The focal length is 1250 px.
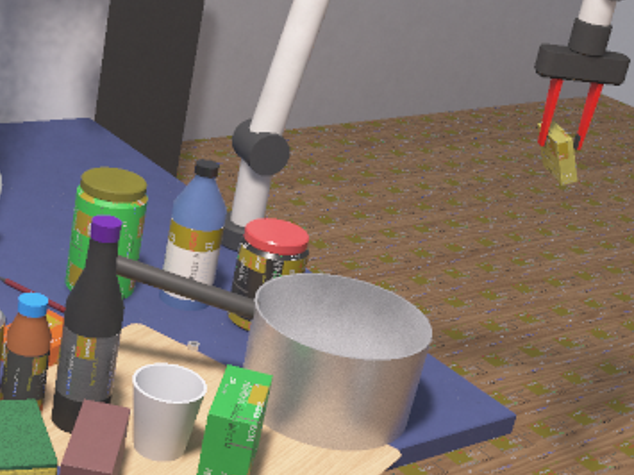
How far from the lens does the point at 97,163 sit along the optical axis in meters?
1.990

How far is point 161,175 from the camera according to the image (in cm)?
199.3

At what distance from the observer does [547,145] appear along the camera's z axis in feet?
6.521

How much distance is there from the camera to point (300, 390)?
1331 mm

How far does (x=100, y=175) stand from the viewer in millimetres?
1532

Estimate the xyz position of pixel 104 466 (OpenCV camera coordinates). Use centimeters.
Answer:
(-19.5, 21.1, 113.7)

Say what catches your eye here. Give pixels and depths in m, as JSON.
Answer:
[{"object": "bottle", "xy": [195, 233], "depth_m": 1.540}, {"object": "box", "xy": [233, 431], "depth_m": 1.208}]

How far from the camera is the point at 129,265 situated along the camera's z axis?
1.348 meters

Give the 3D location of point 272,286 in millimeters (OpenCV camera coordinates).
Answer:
(-52, 57, 1443)

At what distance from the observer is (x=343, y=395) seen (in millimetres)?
1325

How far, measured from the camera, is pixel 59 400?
1.271 m
